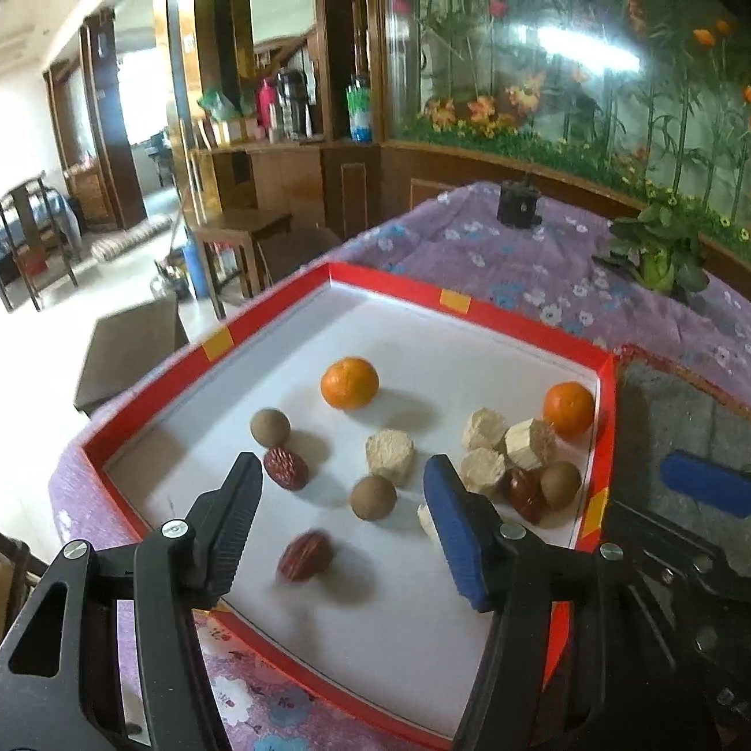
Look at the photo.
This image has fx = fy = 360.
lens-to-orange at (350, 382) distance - 7.7 inches
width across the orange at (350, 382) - 1.3 inches
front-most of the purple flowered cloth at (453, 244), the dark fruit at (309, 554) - the dark fruit
